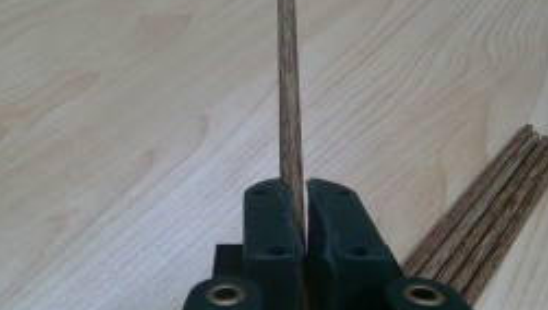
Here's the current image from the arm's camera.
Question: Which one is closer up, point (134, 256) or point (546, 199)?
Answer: Point (134, 256), I think.

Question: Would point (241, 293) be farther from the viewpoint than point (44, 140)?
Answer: Nope.

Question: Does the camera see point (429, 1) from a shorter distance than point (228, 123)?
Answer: Nope.

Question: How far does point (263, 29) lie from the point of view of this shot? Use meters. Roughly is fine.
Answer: Maybe 0.28m.

